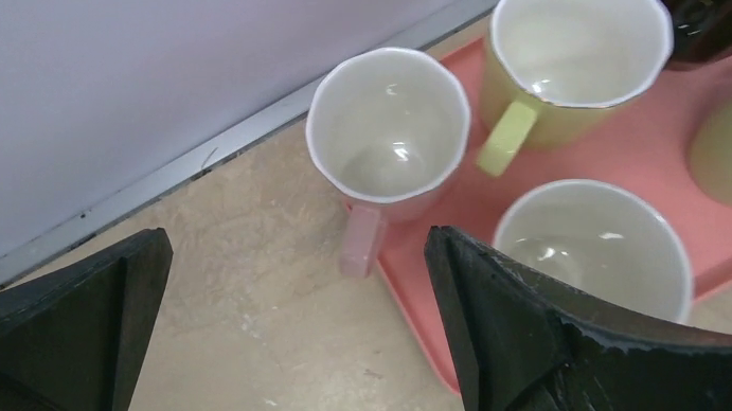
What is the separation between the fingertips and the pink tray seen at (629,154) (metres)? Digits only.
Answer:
0.271
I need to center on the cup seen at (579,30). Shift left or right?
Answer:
right
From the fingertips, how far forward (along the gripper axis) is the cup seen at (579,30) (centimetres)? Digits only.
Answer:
15.2
